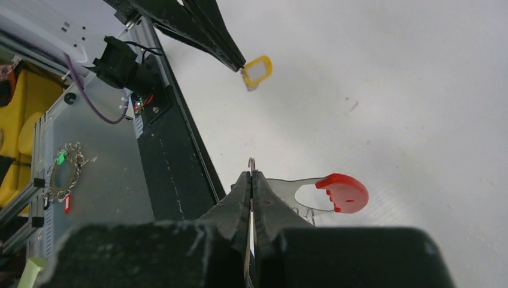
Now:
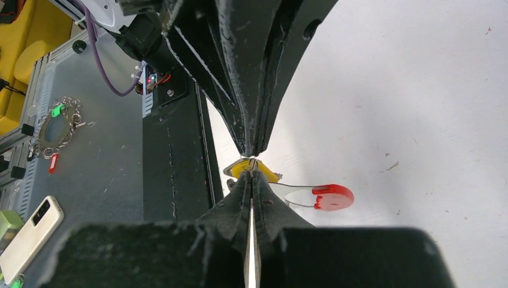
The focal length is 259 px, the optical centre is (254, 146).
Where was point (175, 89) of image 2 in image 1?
[159, 105]
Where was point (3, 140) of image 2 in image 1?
[18, 199]
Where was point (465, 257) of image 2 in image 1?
[430, 159]
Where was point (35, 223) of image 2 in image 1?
hidden
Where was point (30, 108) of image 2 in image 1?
[38, 164]
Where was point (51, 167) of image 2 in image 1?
[66, 207]
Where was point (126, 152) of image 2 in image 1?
[128, 172]
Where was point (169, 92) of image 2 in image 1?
[154, 109]
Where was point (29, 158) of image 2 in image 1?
[45, 207]
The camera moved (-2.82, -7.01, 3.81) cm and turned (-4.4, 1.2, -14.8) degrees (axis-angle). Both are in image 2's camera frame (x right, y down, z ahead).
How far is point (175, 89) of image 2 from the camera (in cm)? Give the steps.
In image 1: (159, 105)
Lens distortion: small
With the camera's turn undone = (159, 105) rotated by (4.4, -1.2, 14.8) degrees = (168, 60)
Shift in y = 60 - 89 = -29 px
Pixels from centre = 60 - 146 = -86 px
Depth = (focal length * move down - pixels from centre * move ahead) / shift = (259 * (-7.01) - (-86) * 3.81) / (-29) = (-1815.59 - (-327.66)) / (-29) = -1487.93 / (-29) = 51.3 cm
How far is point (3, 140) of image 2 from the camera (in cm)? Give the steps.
In image 1: (18, 199)
Lens distortion: small
With the camera's turn undone = (18, 199) rotated by (4.4, -1.2, 14.8) degrees = (6, 116)
Shift in y = 116 - 140 = -24 px
Pixels from centre = 116 - 146 = -30 px
Depth = (focal length * move down - pixels from centre * move ahead) / shift = (259 * (-7.01) - (-30) * 3.81) / (-24) = (-1815.59 - (-114.3)) / (-24) = -1701.29 / (-24) = 70.9 cm
